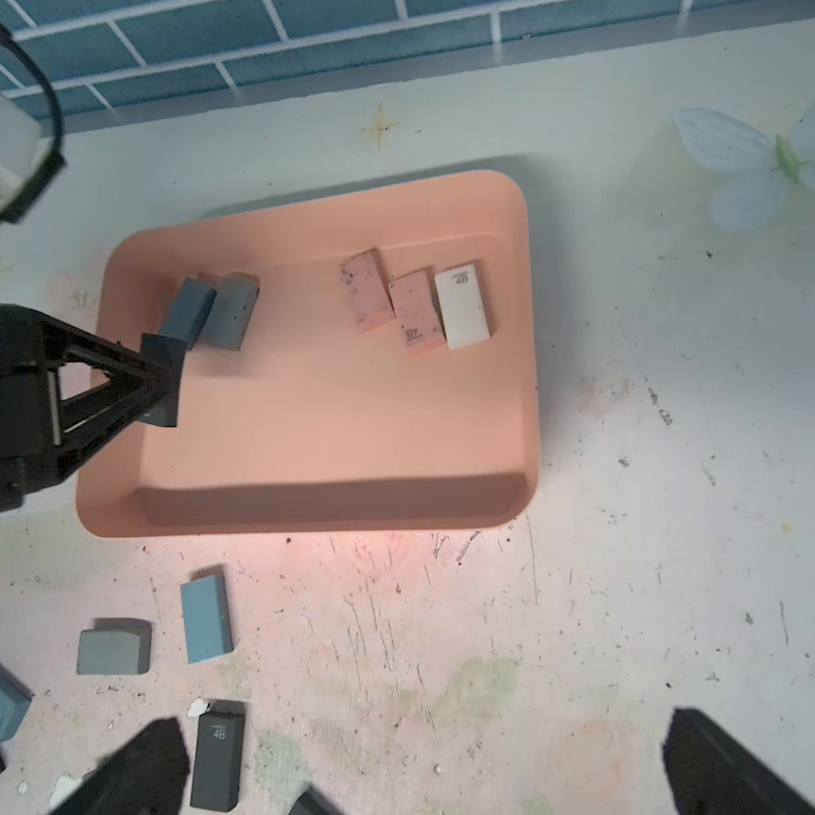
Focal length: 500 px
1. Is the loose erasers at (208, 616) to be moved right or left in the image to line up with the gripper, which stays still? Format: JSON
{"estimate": "right"}
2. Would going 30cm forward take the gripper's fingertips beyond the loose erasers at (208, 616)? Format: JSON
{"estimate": true}
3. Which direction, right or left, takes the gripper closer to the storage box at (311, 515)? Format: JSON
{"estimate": "left"}
